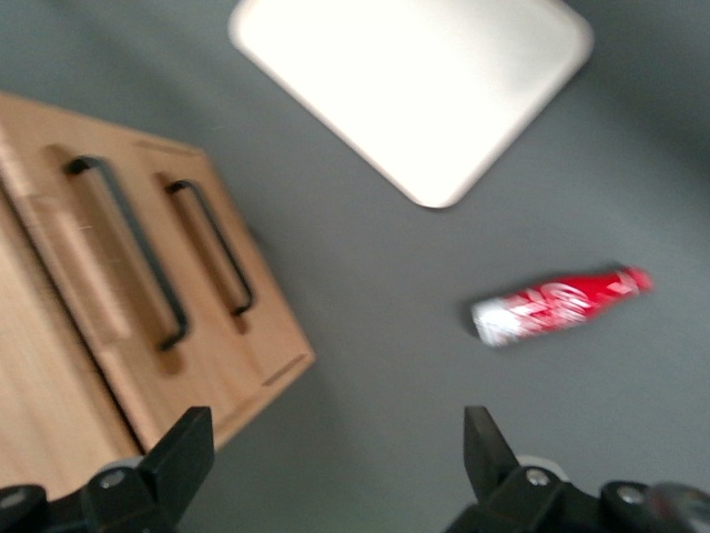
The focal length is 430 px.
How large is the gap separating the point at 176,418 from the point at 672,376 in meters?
0.543

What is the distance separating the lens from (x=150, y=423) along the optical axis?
29.9 cm

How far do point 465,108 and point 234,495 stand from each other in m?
0.667

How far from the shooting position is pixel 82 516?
0.089 metres

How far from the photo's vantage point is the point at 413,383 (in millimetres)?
583

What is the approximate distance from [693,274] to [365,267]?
38.6 centimetres

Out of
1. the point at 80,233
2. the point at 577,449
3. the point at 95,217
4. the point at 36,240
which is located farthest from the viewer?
the point at 577,449

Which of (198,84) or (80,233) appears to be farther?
(198,84)

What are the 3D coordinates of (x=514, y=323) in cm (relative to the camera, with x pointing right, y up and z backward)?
(18.2, -6.7, -50.4)

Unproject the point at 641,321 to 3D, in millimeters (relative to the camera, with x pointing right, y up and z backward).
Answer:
(335, -65, -504)

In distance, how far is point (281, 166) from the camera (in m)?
0.587

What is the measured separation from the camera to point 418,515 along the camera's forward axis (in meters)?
0.608

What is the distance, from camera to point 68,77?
0.647m

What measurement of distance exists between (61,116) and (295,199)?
281mm

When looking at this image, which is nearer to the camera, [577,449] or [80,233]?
[80,233]

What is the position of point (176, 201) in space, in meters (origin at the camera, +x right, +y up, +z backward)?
(-0.208, 0.075, -0.483)

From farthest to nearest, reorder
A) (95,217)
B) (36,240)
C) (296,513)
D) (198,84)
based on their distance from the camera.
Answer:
1. (296,513)
2. (198,84)
3. (95,217)
4. (36,240)

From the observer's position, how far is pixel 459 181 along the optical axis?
53.1 centimetres

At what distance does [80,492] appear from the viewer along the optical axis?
3.81 inches

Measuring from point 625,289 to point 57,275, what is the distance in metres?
0.548

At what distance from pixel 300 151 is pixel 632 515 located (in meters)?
0.552

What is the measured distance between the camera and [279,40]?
560 mm

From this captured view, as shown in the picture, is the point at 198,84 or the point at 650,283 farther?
the point at 198,84
